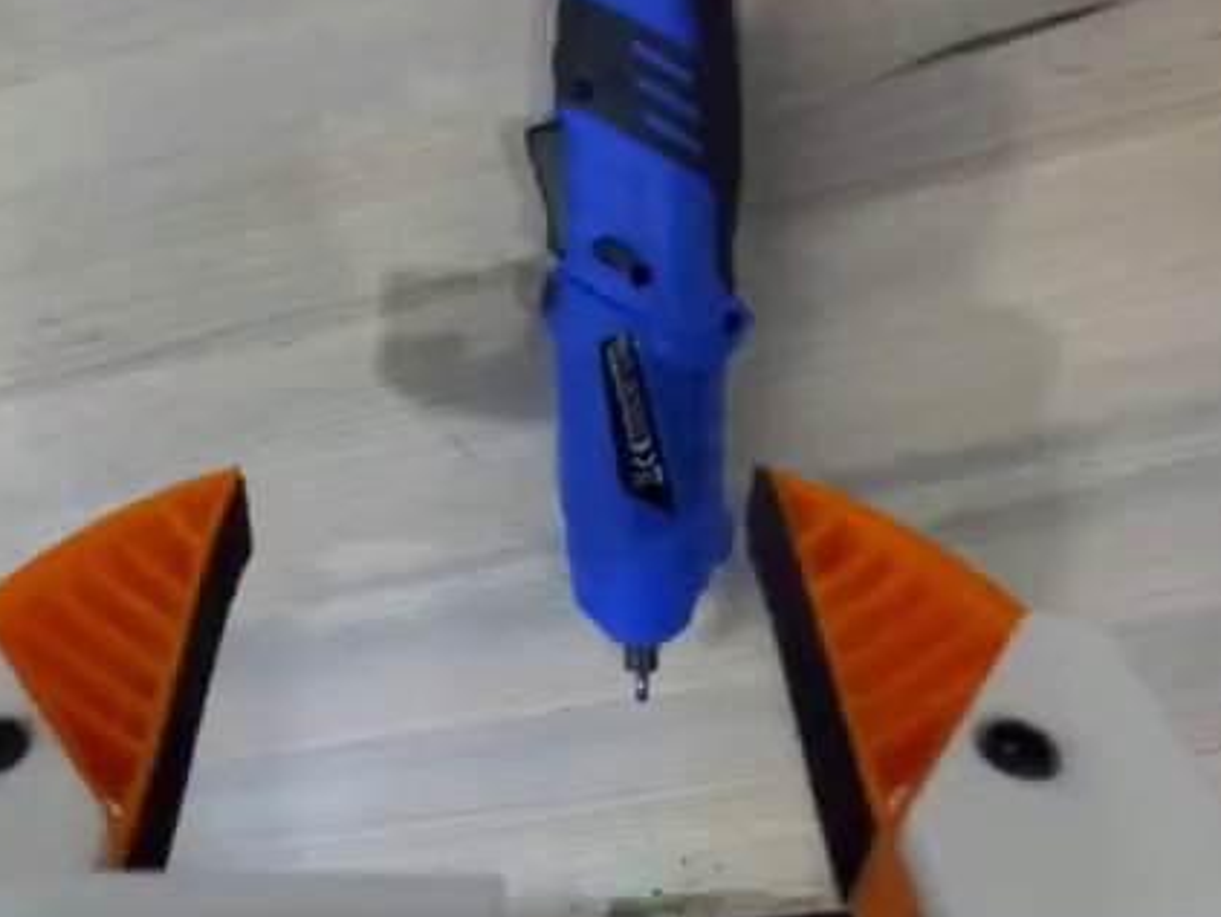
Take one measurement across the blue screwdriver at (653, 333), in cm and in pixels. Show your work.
Physical span ≈ 5.2 cm
Endpoints: (552, 337), (745, 330)
Apparent span = √((745 − 552)² + (337 − 330)²) = 193 px
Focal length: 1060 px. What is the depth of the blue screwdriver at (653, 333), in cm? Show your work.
Distance from the camera = focal length × physical span / apparent span = 1060 × 5.2 / 193 = 28.6 cm
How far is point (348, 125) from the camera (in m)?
0.31
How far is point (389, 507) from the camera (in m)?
0.35
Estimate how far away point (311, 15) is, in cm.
29.8
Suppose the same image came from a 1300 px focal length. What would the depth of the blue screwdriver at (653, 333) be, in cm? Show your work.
Distance from the camera = focal length × physical span / apparent span = 1300 × 5.2 / 193 = 35.0 cm
